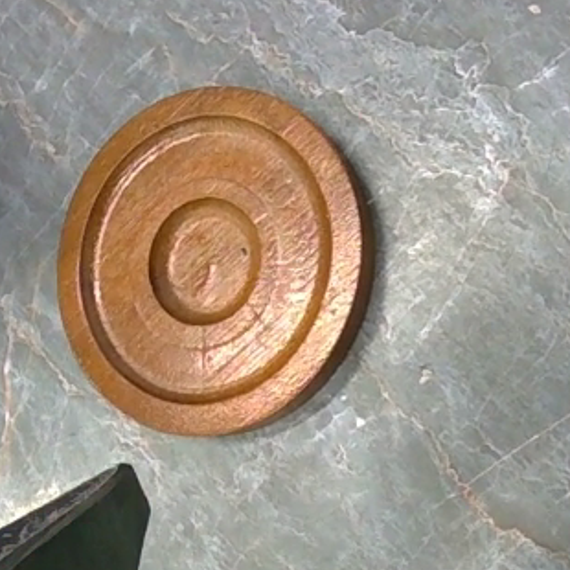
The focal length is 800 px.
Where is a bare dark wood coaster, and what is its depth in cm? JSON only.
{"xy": [212, 258], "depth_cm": 25.4}
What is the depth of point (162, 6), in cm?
26.9
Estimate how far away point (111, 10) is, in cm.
27.6
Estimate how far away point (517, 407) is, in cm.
22.4
